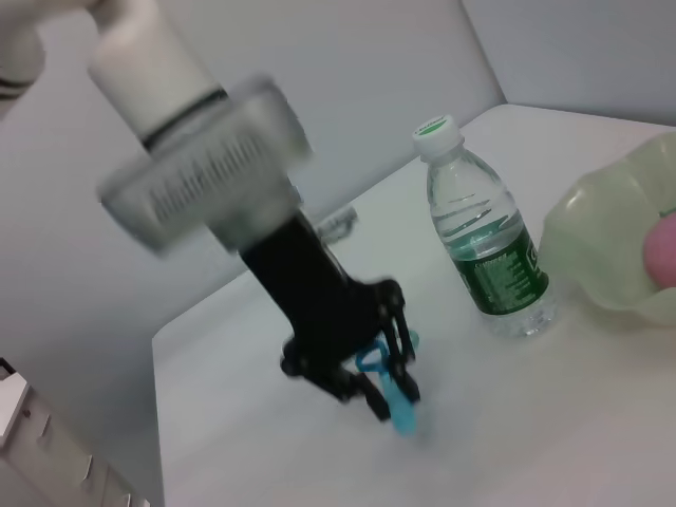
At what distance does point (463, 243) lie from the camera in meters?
0.455

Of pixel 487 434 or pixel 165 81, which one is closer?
pixel 165 81

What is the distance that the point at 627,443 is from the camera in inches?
14.72

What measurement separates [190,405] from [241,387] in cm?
6.3

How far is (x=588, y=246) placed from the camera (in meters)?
0.497

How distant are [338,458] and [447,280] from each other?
207mm

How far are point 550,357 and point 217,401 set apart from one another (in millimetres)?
334

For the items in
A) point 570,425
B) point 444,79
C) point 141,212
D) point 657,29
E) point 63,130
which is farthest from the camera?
point 444,79

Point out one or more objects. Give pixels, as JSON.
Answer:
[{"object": "pink peach", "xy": [664, 248]}, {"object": "scissors", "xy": [386, 381]}]

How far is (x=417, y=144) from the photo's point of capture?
43.3 centimetres

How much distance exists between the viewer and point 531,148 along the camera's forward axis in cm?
75.1

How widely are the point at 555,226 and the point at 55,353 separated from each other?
653 mm

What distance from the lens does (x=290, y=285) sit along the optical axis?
0.394 m

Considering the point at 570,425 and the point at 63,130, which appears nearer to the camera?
the point at 570,425

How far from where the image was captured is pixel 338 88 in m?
0.848

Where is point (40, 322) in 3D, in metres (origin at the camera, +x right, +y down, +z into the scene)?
(-0.385, 0.086, 0.818)

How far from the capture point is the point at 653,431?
0.371 metres

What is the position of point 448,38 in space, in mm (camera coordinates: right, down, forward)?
(140, -293, 870)
